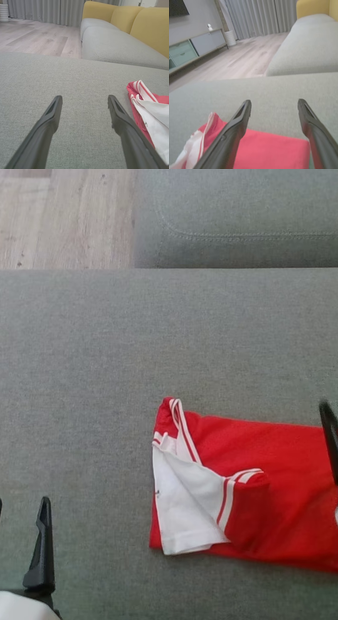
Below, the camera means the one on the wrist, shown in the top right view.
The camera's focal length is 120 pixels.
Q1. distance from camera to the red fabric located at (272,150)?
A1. roughly 149 mm

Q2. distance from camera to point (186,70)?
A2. roughly 2381 mm

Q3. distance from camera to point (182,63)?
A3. roughly 2111 mm

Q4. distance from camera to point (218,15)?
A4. roughly 3279 mm

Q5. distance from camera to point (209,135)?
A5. roughly 222 mm

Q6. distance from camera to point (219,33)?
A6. roughly 2884 mm

